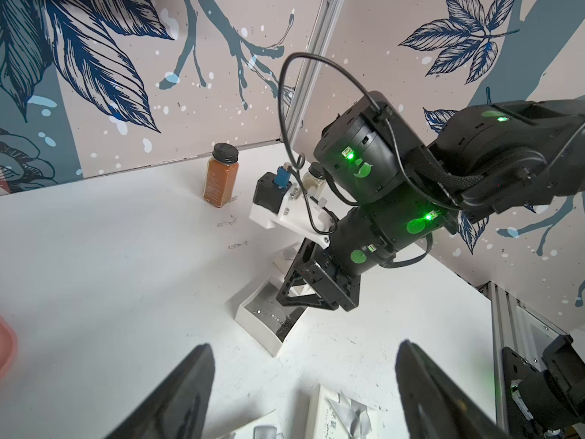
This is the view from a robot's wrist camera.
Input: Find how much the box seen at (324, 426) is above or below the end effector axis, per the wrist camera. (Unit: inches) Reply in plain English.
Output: Just 8.0 inches down.
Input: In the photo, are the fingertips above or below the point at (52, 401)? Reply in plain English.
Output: The fingertips appear above the point at (52, 401) in the photo.
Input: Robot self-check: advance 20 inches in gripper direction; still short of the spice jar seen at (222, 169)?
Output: No
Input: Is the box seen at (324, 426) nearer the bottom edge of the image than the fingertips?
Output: Yes.
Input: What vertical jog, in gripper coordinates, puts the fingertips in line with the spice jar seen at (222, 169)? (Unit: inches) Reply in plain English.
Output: You'd move 1.6 inches down.
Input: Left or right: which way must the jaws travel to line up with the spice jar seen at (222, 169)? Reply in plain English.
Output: Left, no doubt.
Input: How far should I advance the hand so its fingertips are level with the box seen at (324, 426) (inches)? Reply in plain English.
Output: Looks like 2.8 inches.
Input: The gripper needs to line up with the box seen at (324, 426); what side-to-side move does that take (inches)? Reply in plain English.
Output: Probably 0.8 inches right.
